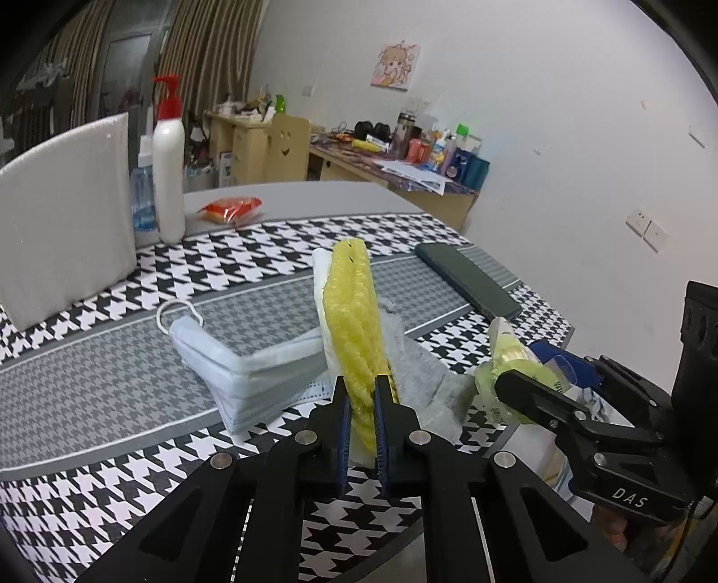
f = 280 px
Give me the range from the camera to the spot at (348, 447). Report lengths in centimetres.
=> about 8.0 centimetres
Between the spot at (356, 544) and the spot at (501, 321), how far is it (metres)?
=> about 0.163 metres
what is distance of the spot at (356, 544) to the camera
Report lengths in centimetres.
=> about 11.3 centimetres
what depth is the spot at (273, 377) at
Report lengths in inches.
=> about 5.5 inches
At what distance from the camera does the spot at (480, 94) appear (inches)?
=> about 32.8 inches
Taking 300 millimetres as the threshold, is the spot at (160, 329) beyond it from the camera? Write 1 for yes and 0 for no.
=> 0
